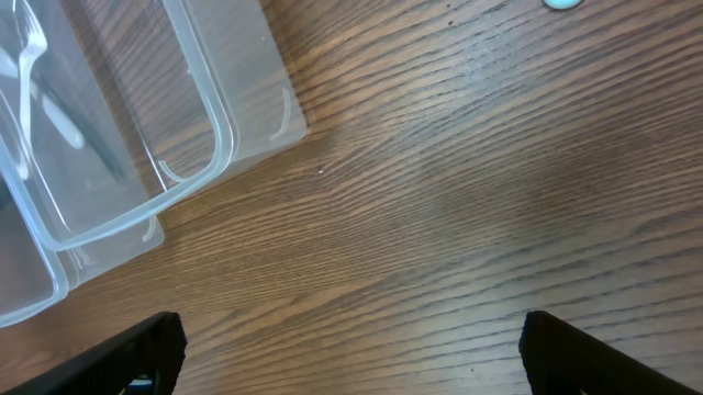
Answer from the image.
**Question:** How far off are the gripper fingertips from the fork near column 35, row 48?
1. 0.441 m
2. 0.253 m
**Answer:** 1

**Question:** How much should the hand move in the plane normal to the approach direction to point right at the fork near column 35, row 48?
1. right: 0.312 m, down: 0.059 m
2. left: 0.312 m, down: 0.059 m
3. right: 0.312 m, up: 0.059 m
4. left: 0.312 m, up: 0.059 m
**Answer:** 4

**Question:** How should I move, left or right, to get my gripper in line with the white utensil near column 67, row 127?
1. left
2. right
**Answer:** 1

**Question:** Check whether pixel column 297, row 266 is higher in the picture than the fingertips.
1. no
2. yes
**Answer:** 2

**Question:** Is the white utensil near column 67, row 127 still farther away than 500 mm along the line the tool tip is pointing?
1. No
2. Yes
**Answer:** 1

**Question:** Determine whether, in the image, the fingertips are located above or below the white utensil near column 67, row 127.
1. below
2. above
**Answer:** 1

